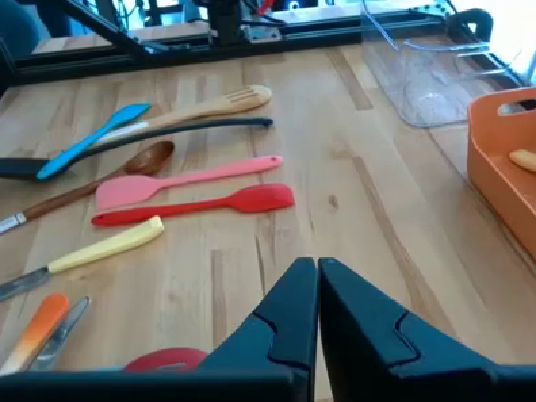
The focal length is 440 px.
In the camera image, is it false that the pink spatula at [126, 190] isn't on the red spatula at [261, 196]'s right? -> No
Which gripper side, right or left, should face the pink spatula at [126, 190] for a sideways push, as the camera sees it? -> Left
